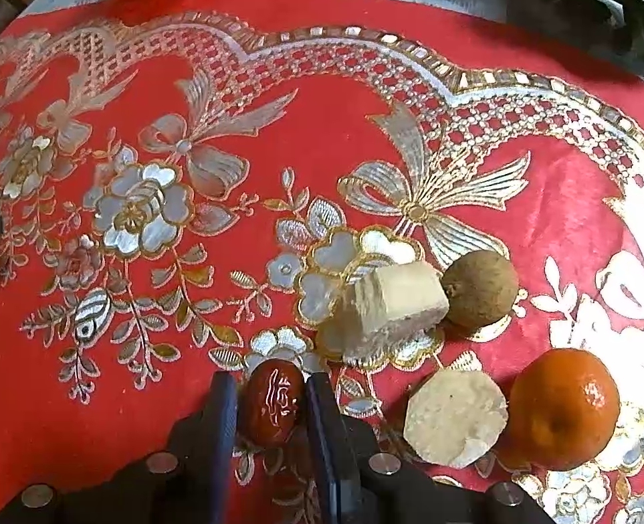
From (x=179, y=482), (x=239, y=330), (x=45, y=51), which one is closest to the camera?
(x=179, y=482)

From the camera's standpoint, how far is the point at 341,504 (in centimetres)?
7.0

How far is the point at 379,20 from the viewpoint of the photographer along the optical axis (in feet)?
0.640

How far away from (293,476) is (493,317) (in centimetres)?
7.9

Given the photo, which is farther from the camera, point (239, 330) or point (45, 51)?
point (45, 51)

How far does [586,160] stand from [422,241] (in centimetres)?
8.7

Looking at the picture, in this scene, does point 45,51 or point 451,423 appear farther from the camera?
point 45,51

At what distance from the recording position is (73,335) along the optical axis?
0.490ft

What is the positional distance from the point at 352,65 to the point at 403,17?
2.04 inches

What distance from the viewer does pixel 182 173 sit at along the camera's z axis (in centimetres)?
17.2

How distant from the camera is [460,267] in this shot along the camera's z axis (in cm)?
11.9

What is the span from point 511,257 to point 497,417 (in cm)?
5.9

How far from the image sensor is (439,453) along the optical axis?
0.340ft

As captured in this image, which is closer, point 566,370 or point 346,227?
point 566,370

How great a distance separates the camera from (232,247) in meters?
0.154

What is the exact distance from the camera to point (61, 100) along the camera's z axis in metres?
0.217

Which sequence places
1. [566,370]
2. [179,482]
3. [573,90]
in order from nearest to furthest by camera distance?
[179,482], [566,370], [573,90]

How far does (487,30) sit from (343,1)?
0.277 feet

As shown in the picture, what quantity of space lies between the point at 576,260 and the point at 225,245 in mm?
135

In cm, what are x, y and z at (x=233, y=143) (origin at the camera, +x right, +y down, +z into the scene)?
(-3.8, -5.3, 17.4)

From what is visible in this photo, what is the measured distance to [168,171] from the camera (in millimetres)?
174

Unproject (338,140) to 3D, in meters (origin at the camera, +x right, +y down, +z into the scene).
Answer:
(0.008, -0.051, 0.166)

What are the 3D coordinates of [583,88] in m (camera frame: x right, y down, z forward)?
(0.134, -0.086, 0.162)
